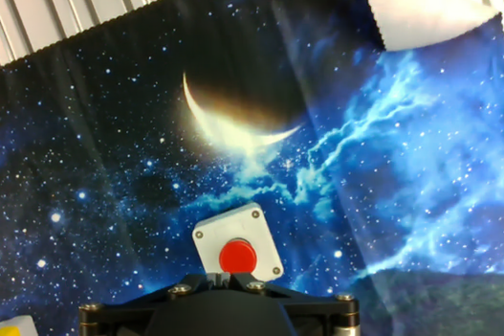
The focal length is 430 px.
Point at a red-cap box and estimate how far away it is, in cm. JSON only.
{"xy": [237, 242], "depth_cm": 39.2}
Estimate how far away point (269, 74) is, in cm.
46.9
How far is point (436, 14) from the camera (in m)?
0.416
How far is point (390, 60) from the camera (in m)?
0.464
